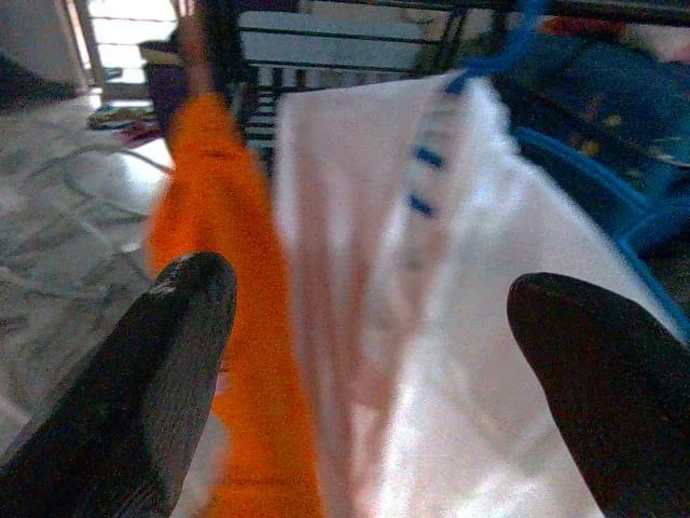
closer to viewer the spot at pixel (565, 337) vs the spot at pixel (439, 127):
The spot at pixel (565, 337)
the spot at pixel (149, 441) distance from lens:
6.0 cm
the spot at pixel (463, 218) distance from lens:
23.4 cm
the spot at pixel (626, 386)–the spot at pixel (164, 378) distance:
6.8 cm
